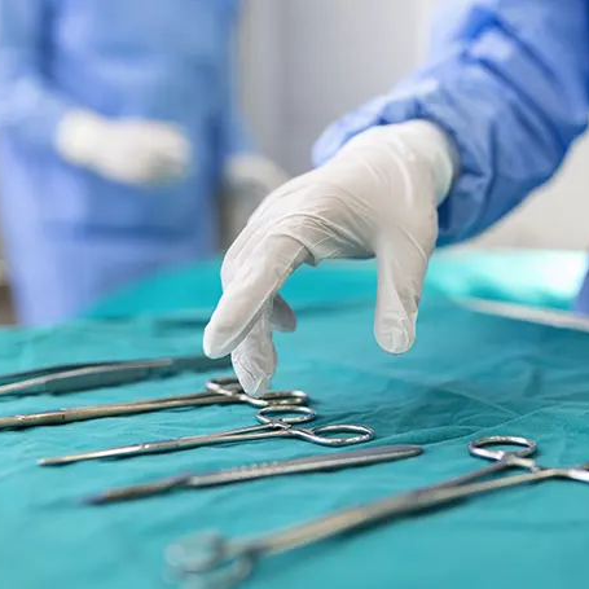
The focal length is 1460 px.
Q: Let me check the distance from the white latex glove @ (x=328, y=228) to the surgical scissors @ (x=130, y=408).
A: Straight line: 13.4 centimeters.
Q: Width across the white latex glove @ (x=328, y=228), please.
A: Looks like 10.4 centimeters.
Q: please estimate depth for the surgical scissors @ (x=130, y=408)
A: Its depth is about 71.4 centimeters.
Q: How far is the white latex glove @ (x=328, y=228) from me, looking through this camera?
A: Roughly 74.2 centimeters from the viewpoint.
